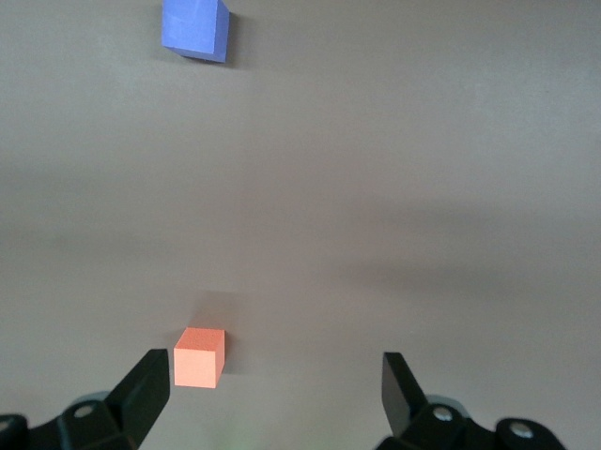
Sideways distance, fingertips to the blue block @ (194, 23)? No need to be exact. -> 11 centimetres left
How far ahead along the tool axis is the blue block @ (194, 23) from the TCP? No need to be exact. -> 27 centimetres
How far vertically does the blue block @ (194, 23) sit from the gripper's forward line, in the gripper's own frame? No need to be exact. -> 26 centimetres up
Tell me the sideways distance I'd have to cover to line up with the orange block @ (199, 352). No need to be exact. -> 13 centimetres left
Along the approach direction, how far is the orange block @ (199, 352) past the fingertips? No need to be exact. -> 34 centimetres
